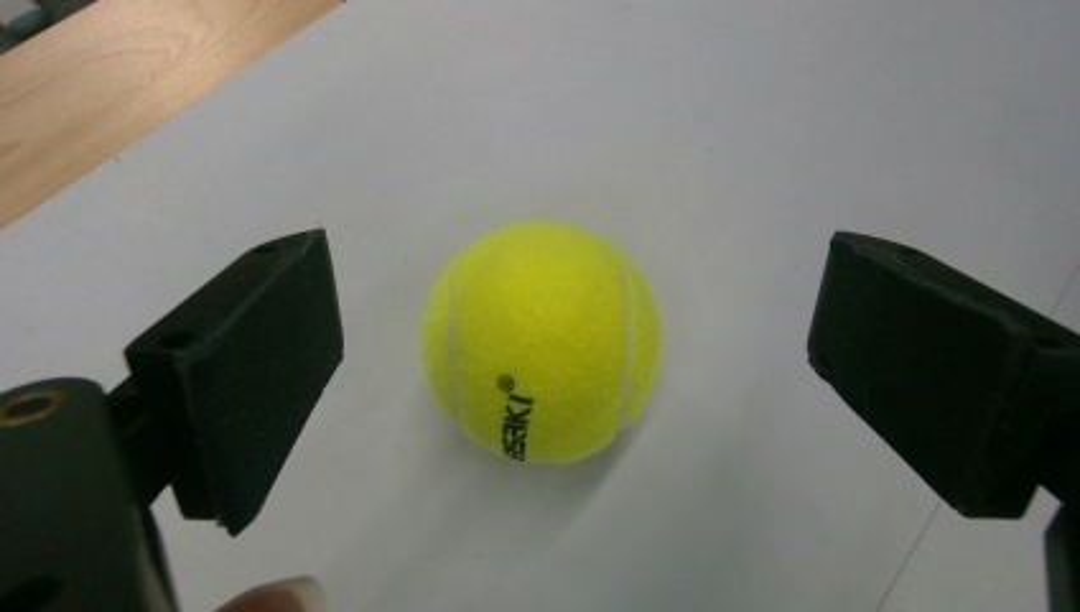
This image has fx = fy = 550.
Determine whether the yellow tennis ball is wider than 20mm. Yes
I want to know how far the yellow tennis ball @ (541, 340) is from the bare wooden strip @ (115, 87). ~246mm
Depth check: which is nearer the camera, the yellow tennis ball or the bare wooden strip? The yellow tennis ball
